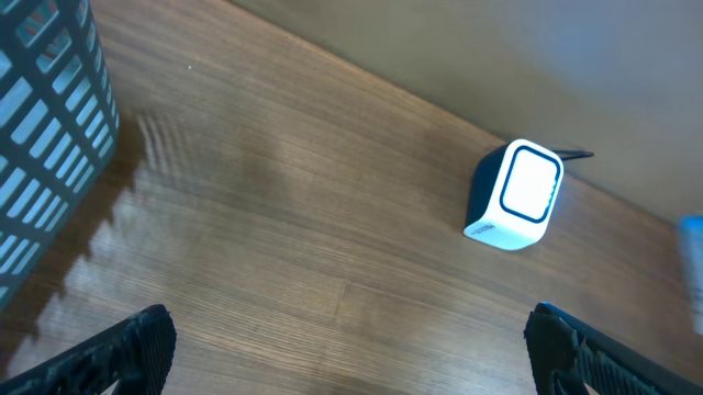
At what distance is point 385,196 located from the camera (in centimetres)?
44.8

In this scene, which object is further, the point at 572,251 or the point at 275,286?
the point at 572,251

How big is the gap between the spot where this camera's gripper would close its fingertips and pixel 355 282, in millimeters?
315

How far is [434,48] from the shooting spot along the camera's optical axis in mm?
433

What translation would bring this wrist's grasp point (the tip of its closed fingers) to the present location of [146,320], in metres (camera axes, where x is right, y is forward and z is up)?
(-0.048, -0.012, 0.005)

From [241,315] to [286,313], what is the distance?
0.148 ft

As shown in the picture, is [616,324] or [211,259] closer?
[211,259]

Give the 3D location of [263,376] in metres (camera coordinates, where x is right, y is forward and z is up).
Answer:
(-0.087, 0.347, -0.175)

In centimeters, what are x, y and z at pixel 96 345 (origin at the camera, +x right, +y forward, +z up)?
(-5.1, 7.0, -2.9)

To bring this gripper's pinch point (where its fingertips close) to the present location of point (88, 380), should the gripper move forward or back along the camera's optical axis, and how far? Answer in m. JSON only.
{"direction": "back", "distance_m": 0.029}

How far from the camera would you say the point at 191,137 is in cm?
38.9

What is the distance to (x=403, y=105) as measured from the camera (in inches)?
19.56

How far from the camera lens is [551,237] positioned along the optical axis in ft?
1.705

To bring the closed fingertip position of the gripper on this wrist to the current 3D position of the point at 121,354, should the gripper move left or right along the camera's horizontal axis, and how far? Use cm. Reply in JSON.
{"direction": "left", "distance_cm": 4.8}

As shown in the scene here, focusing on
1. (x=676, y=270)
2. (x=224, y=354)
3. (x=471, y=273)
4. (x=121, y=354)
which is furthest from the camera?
(x=676, y=270)

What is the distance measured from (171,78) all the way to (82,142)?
158 millimetres

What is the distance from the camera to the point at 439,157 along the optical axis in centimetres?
49.3

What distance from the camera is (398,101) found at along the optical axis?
49.6 cm

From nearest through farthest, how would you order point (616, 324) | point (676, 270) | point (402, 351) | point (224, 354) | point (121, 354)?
point (121, 354) → point (224, 354) → point (402, 351) → point (616, 324) → point (676, 270)

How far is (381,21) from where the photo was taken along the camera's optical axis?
42.0 cm

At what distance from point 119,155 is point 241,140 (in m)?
0.122

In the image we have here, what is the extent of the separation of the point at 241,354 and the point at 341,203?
192mm

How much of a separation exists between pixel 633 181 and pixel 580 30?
1.007 feet

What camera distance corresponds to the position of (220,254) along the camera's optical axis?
0.366 m

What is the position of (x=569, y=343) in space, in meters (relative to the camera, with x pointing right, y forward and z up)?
(0.048, 0.077, -0.032)

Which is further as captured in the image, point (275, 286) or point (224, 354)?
point (275, 286)

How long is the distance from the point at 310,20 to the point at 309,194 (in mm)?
222
